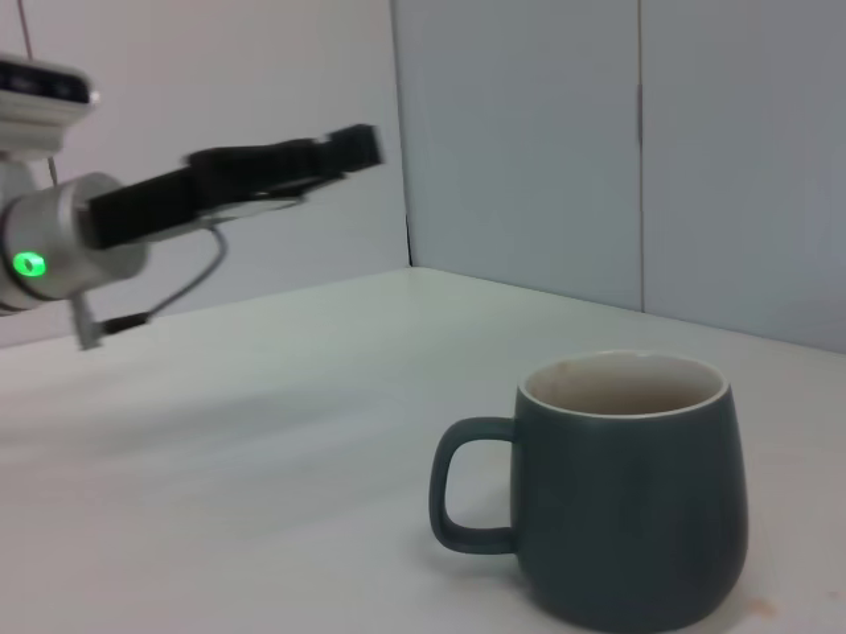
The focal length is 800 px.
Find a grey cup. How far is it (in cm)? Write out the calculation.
Position in the image: (632, 497)
Edges: (430, 492), (746, 492)
Apparent span = 746 - 430 = 316 px
Real span ≈ 12.3 cm
Distance from the camera = focal length * real span / apparent span = 800 * 12.3 / 316 = 31.1 cm
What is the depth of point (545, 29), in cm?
77.8
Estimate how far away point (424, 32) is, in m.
0.943
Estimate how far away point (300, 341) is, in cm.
75.9
